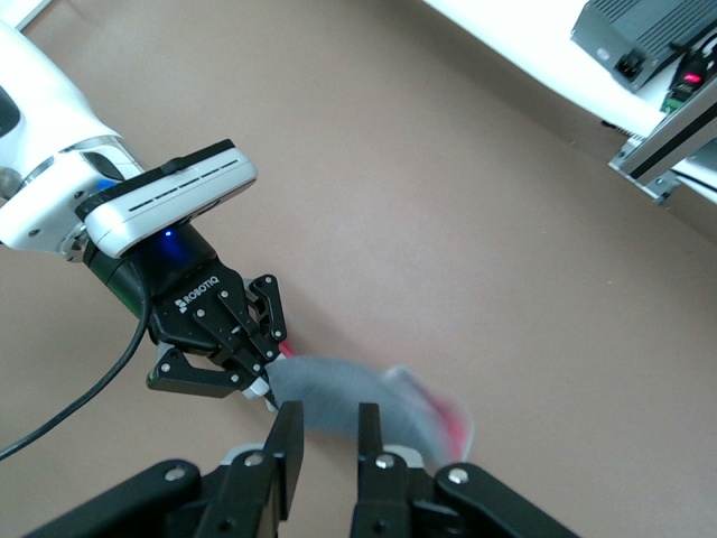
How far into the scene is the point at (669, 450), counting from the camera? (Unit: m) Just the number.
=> 0.472
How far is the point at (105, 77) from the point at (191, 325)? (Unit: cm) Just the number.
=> 55.7
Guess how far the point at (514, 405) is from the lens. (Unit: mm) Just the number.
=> 497
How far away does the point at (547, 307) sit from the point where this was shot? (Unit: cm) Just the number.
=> 51.7
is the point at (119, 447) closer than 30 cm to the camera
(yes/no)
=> No
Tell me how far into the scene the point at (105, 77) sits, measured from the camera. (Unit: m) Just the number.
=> 0.650
